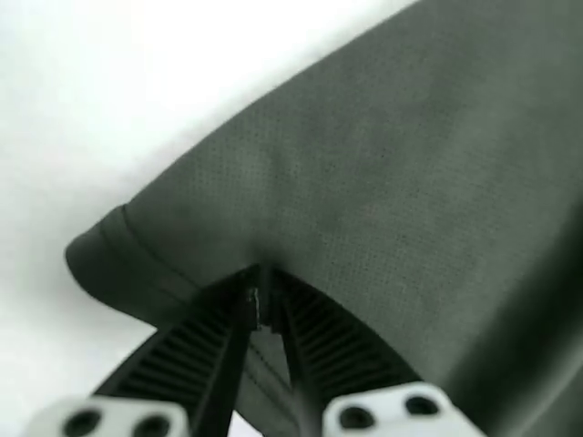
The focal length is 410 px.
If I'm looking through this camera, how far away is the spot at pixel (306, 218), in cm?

approximately 12.1 cm

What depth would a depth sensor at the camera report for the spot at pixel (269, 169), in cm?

approximately 11.1 cm

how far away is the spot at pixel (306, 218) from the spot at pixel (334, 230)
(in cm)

approximately 1.0 cm

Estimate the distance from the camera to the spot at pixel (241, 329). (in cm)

approximately 10.8 cm

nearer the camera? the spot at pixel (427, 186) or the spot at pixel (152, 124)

the spot at pixel (152, 124)

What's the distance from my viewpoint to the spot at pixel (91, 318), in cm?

approximately 12.3 cm

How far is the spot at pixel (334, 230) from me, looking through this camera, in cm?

approximately 12.4 cm

